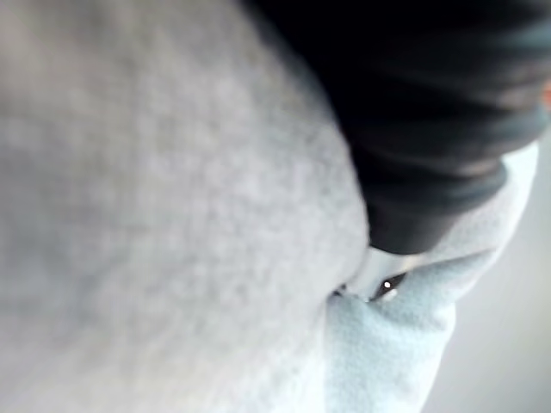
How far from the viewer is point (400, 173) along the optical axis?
63 millimetres

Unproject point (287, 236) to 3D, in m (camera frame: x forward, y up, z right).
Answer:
(0.062, -0.005, 0.001)

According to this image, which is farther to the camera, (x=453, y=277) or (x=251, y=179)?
(x=453, y=277)

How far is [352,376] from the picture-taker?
0.09 m

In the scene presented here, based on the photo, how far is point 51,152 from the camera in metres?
0.04

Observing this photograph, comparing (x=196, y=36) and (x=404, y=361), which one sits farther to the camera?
(x=404, y=361)

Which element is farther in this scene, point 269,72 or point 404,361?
point 404,361

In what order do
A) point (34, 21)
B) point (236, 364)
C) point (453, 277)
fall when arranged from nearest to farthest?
point (34, 21), point (236, 364), point (453, 277)

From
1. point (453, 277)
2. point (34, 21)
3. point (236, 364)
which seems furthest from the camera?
point (453, 277)

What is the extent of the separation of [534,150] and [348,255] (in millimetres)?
72

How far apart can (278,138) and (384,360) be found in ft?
0.28

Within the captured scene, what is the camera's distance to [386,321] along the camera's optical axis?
93 millimetres

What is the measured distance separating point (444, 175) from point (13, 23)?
0.275ft

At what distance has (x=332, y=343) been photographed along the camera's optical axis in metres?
0.09

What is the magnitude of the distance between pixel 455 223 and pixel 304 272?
45mm

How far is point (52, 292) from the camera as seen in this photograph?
4.2 cm

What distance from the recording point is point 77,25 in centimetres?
4.0

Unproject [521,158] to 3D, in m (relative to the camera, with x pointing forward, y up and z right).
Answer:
(0.080, 0.017, 0.073)

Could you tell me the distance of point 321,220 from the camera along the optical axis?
6.6 cm

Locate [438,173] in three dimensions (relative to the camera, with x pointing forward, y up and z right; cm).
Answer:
(6.0, 1.0, 3.6)

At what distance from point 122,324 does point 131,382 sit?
0.044ft

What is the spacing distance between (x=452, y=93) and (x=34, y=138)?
0.234 feet

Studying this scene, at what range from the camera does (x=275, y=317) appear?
0.07 metres
